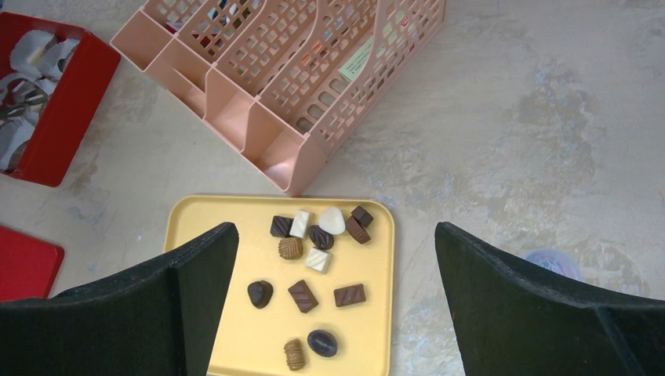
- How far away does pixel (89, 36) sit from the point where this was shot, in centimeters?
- 51.2 centimeters
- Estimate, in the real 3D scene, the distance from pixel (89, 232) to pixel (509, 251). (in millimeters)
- 577 millimeters
